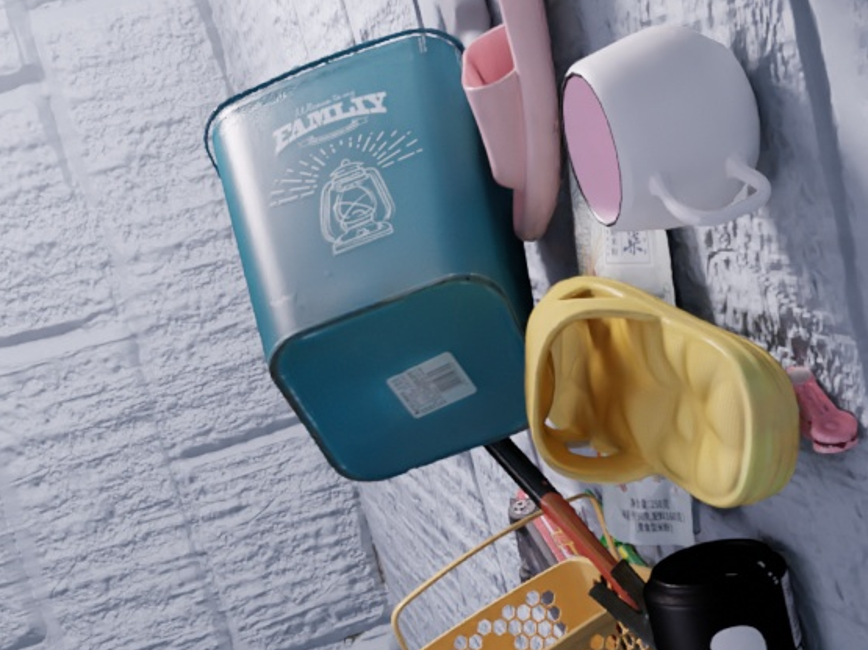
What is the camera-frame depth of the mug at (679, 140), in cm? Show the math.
Edge pixels: (563, 127), (760, 127)
Real size parallel to the image plane ≈ 8.8 cm
Size in the image = 760 - 563 = 197 px
Focal length ≈ 1440 px
Distance = focal length · real size / size in the image = 1440 · 8.8 / 197 = 64.3 cm
